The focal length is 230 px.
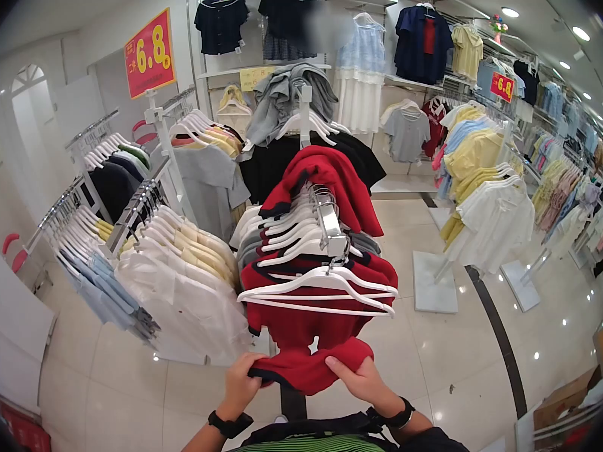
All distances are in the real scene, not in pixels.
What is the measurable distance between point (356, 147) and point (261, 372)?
0.686m

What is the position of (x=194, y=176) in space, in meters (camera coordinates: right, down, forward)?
(-0.416, -0.192, 0.829)

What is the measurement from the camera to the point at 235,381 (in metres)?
0.337

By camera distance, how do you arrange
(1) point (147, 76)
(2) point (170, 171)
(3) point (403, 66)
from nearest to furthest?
(1) point (147, 76) < (2) point (170, 171) < (3) point (403, 66)

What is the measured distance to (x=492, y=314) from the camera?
4.491 feet

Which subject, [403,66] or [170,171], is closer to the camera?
[170,171]

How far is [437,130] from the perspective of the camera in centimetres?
191.9

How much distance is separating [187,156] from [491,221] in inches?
56.91

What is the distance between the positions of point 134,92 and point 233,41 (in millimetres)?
1400

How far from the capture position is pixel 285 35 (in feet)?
4.574

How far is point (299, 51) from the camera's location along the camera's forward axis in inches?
59.62

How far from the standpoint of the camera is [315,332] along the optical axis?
83.8cm

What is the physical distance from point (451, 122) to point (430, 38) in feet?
2.663

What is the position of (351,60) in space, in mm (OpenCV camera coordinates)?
(422, -1364, 1548)

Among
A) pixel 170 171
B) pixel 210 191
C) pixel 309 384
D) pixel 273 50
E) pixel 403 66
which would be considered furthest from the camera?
pixel 403 66

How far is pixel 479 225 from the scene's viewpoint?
95.8cm

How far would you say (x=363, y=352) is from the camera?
27.5 cm

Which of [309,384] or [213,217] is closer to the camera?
[309,384]

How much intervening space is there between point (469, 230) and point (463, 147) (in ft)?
1.567

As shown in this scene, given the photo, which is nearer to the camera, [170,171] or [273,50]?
[170,171]

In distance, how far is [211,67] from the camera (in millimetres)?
1795

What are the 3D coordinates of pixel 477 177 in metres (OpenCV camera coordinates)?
(0.939, -0.256, 0.969)

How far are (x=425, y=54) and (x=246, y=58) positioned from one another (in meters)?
1.666
